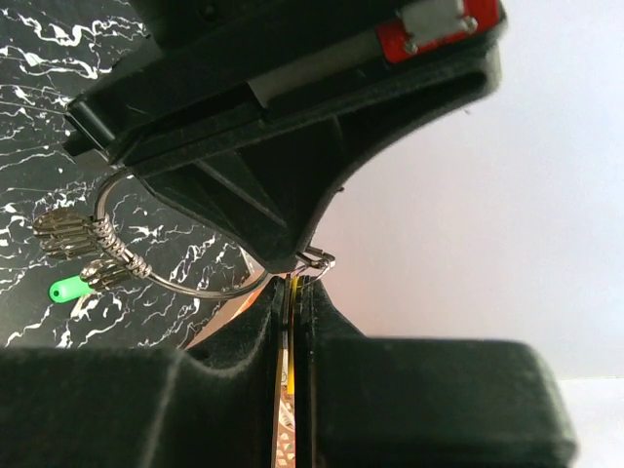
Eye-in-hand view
Q: Where in the image can you see a green-headed key? Answer "n/a" if you can't see it.
A: <66, 290>
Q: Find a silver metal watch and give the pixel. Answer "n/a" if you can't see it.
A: n/a
